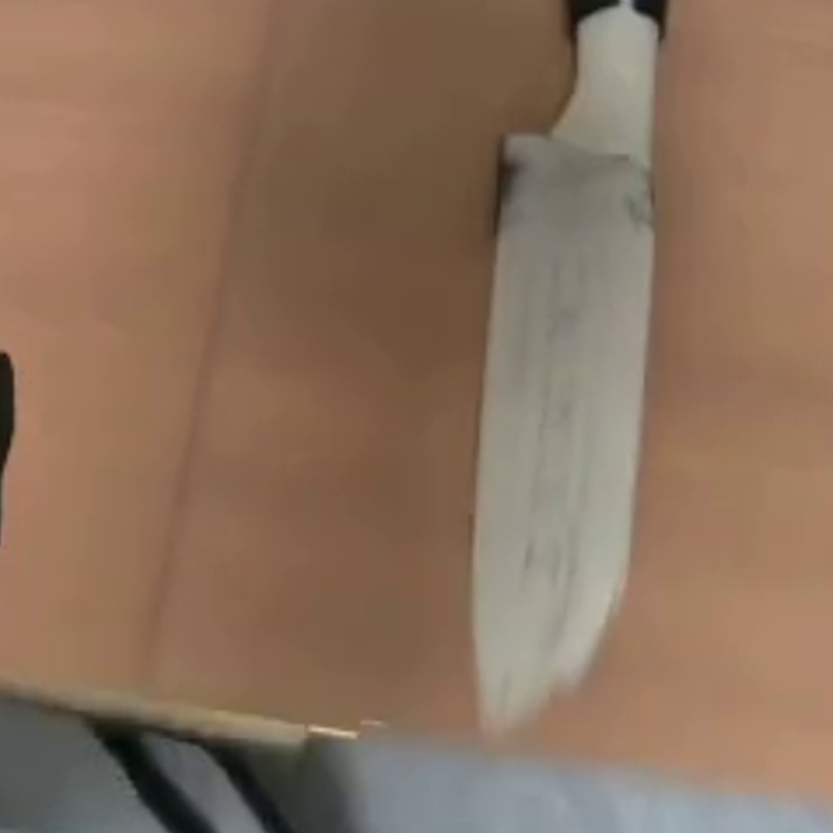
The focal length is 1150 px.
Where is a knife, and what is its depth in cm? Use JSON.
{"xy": [572, 281], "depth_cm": 32.9}
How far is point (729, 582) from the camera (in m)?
0.319
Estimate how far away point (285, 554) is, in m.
0.327
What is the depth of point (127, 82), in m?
0.369
